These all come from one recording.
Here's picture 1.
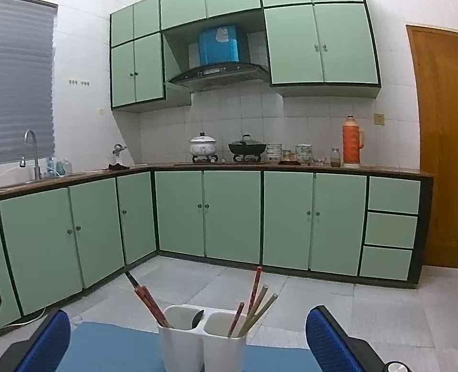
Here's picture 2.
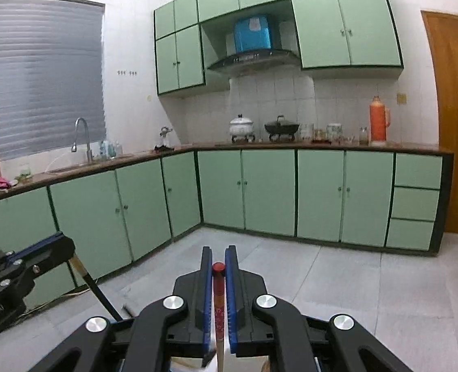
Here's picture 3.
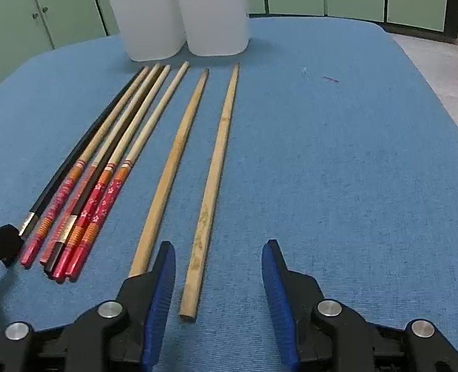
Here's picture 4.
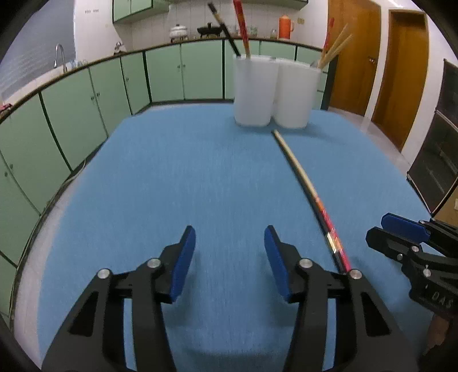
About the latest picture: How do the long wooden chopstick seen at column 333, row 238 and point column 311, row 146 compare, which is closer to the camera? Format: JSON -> {"answer": "long wooden chopstick seen at column 333, row 238"}
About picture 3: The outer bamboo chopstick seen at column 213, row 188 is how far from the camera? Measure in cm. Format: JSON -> {"answer_cm": 18}
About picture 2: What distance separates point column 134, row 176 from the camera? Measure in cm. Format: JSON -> {"answer_cm": 171}
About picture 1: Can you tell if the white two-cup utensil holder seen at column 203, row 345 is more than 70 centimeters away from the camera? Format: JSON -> {"answer": false}
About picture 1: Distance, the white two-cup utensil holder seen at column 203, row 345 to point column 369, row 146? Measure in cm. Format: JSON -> {"answer_cm": 227}
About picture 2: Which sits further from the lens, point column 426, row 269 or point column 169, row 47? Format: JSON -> {"answer": "point column 169, row 47"}
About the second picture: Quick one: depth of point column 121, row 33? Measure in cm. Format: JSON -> {"answer_cm": 199}
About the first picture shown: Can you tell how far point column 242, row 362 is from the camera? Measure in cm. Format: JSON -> {"answer_cm": 44}
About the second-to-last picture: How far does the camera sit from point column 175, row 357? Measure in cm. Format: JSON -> {"answer_cm": 12}
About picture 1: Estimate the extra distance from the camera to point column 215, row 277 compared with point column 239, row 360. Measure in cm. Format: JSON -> {"answer_cm": 165}
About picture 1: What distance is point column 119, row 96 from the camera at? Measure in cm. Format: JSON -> {"answer_cm": 260}
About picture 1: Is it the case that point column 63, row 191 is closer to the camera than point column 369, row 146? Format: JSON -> {"answer": true}
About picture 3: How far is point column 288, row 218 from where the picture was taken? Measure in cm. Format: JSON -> {"answer_cm": 16}
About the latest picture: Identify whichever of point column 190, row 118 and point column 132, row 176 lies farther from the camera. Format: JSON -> {"answer": "point column 190, row 118"}
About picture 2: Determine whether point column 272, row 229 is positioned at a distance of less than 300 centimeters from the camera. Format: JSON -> {"answer": true}
